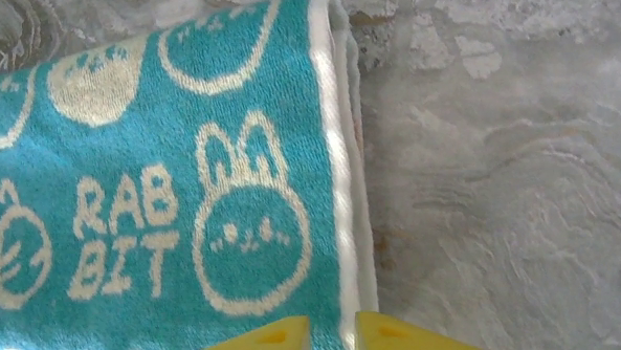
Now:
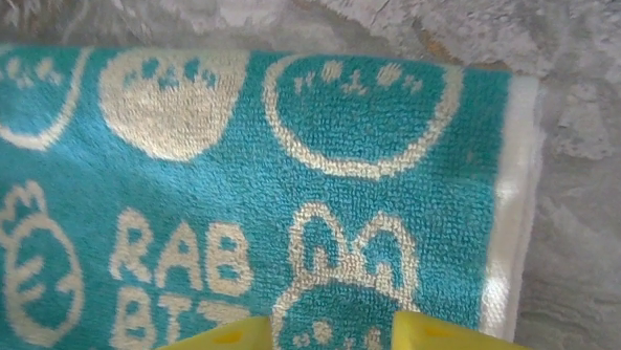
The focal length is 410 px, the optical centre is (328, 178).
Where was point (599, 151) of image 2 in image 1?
[443, 61]
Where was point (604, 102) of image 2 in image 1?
[439, 23]
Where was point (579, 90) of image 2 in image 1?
[419, 19]
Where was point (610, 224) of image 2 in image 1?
[463, 115]
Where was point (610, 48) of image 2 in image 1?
out of view
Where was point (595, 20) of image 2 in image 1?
out of view
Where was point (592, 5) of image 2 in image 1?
out of view
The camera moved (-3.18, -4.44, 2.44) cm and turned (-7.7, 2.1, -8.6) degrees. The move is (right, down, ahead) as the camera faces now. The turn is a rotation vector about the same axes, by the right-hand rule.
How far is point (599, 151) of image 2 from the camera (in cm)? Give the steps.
Same point in image 1: (443, 61)
Lens distortion: small
With the camera's turn undone = (443, 61) rotated by (7.7, -2.1, 8.6) degrees = (453, 19)
Shift in x = 453 - 599 = -146 px
Pixels from centre = 453 - 328 = 125 px
Depth = (focal length × move right - pixels from centre × move ahead) / shift = (410 × (-3.18) - 125 × 2.44) / (-146) = (-1303.8 - 305) / (-146) = -1608.8 / (-146) = 11.0 cm
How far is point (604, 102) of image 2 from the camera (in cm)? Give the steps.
Same point in image 1: (439, 23)
Lens distortion: small
With the camera's turn undone = (439, 23) rotated by (7.7, -2.1, 8.6) degrees = (456, -23)
Shift in x = 456 - 604 = -148 px
Pixels from centre = 456 - 328 = 128 px
Depth = (focal length × move right - pixels from centre × move ahead) / shift = (410 × (-3.18) - 128 × 2.44) / (-148) = (-1303.8 - 312.32) / (-148) = -1616.12 / (-148) = 10.9 cm
